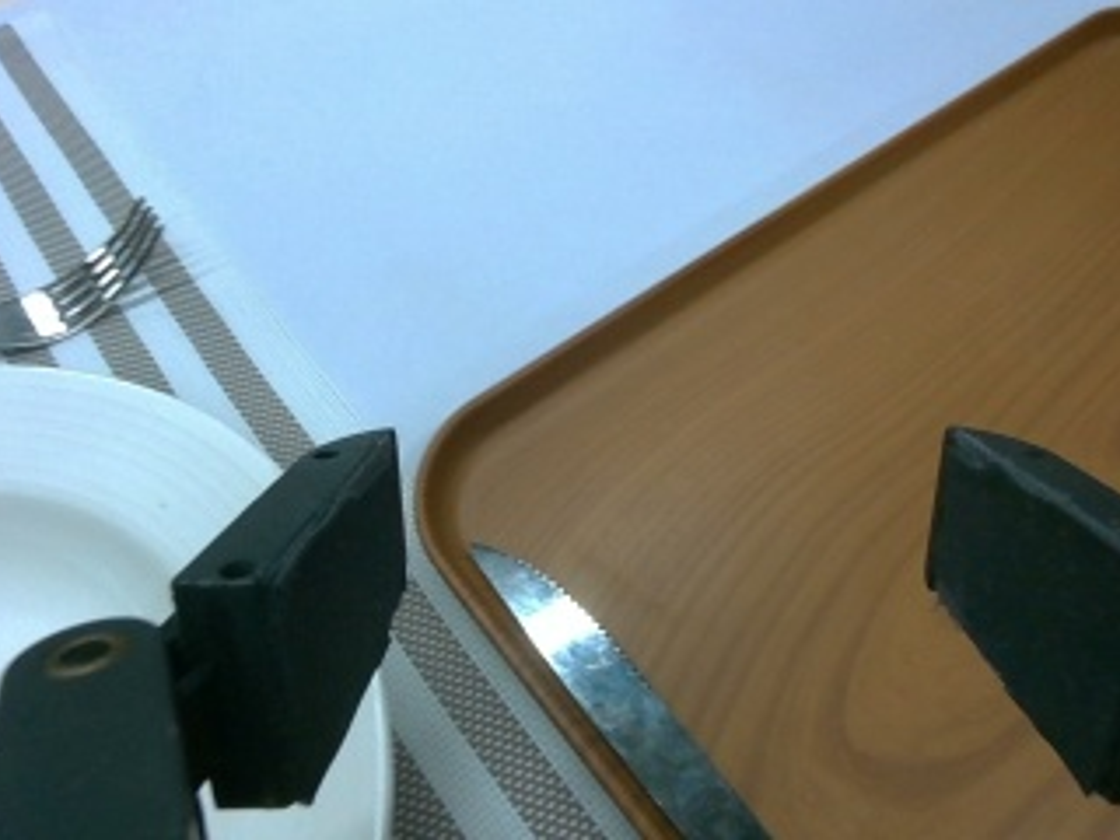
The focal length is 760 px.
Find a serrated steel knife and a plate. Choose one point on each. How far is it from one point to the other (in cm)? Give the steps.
Serrated steel knife: at (610, 698), depth: about 16.5 cm
Plate: at (26, 526), depth: about 16.8 cm
Difference across the image: about 13.6 cm
Depth difference = 16.8 - 16.5 = 0.3 cm
Distance = sqrt(difference across the image^2 + depth difference^2) = sqrt(13.6^2 + 0.3^2) = 13.6 cm
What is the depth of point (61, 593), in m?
0.168
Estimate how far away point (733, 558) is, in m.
0.188
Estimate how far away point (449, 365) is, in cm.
22.2
